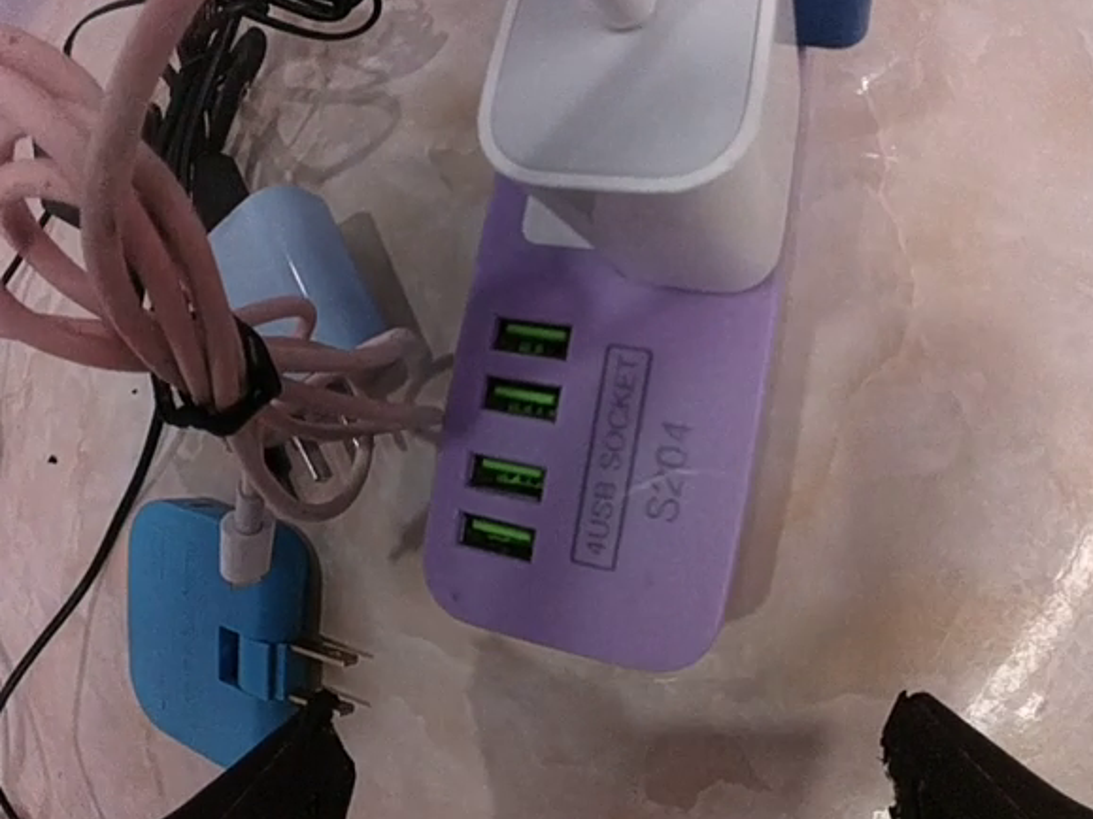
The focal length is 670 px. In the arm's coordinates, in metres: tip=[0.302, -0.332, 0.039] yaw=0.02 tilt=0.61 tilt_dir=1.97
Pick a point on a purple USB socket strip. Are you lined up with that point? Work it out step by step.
Purple USB socket strip: at (622, 508)
Spot straight below the gripper: (652, 688)
Gap right in the picture ≈ 0.002 m
Gap up in the picture ≈ 0.037 m
Picture right, in the arm's axes = (cos(yaw), sin(yaw)) = (cos(0.02), sin(0.02)) = (1.000, 0.020)
Picture up, in the arm's axes = (-sin(yaw), cos(yaw)) = (-0.020, 1.000)
Move = gap right * picture right + gap up * picture up = 0.002 * (1.000, 0.020) + 0.037 * (-0.020, 1.000) = (0.001, 0.037) m
Target = tip + move = (0.302, -0.332) + (0.001, 0.037) = (0.303, -0.295) m
Distance to move = sqrt(0.001^2 + 0.037^2) = 0.037 m
Lined up (within 0.02 m)? 0.037 >= 0.02, so no
